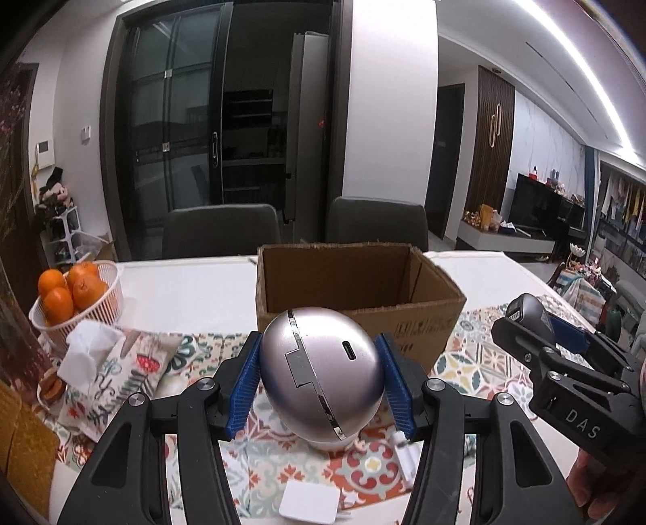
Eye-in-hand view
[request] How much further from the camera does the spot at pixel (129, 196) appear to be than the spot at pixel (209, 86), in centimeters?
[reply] 22.1
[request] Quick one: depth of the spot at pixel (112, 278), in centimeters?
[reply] 41.7
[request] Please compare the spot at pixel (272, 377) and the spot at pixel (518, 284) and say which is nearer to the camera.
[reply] spot at pixel (272, 377)
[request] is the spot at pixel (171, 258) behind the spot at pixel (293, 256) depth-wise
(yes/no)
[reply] Yes
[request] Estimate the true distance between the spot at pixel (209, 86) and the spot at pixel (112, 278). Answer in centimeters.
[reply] 128.1
